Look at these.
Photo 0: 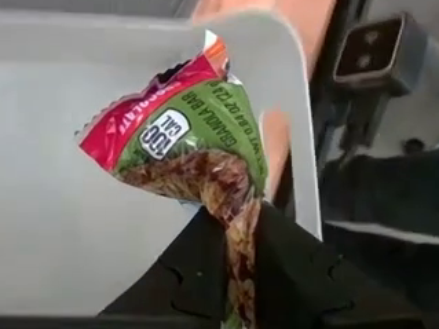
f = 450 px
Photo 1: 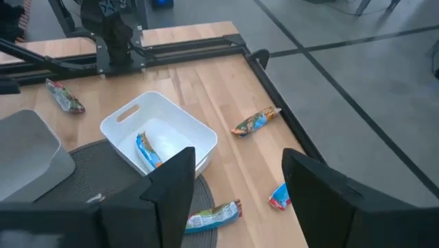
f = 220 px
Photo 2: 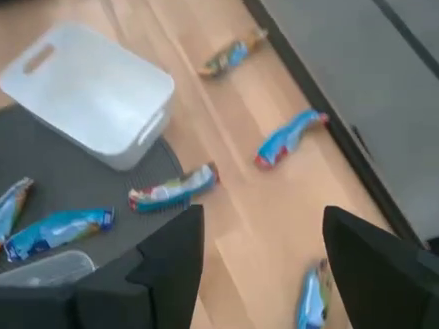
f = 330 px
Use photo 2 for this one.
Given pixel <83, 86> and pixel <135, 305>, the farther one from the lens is pixel <83, 86>.
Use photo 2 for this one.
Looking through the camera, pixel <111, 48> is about 0.461 meters away.
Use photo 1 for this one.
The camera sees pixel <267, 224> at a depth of 0.413 meters.
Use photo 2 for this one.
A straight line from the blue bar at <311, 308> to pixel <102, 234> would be 0.291 meters long.
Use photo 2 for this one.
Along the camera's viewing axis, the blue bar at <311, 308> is 0.405 meters out.
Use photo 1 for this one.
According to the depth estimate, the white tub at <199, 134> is 0.461 meters from the camera.
